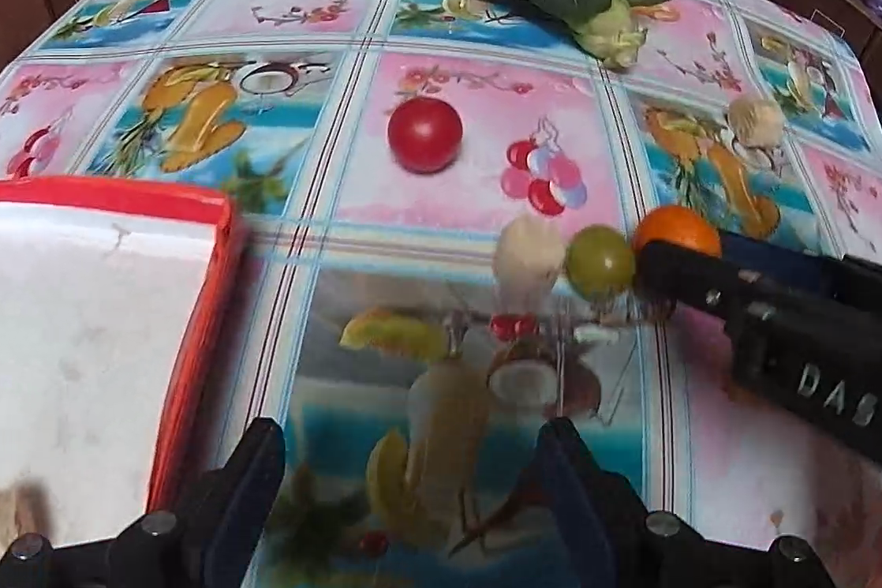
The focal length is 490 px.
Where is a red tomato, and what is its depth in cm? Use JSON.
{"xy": [426, 132], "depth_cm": 18.5}
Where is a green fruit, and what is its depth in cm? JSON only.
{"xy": [597, 260], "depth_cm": 15.9}
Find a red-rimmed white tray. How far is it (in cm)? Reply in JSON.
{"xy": [41, 338], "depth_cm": 15.8}
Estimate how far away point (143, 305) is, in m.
0.17
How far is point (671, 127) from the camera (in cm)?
22.9
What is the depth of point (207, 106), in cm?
22.6
